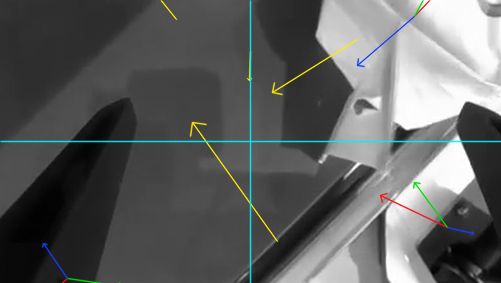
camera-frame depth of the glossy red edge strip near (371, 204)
21.5cm
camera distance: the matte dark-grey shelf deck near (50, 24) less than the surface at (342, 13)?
No
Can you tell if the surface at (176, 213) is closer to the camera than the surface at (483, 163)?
No
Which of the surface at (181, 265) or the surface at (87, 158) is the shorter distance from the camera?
The surface at (87, 158)
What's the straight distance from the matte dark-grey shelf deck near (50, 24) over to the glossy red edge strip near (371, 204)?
19.6cm
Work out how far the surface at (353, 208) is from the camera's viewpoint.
21.1cm
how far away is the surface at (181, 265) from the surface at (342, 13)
14.0cm
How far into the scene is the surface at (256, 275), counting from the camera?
21.0cm
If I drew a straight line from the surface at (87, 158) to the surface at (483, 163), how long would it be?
10.0cm
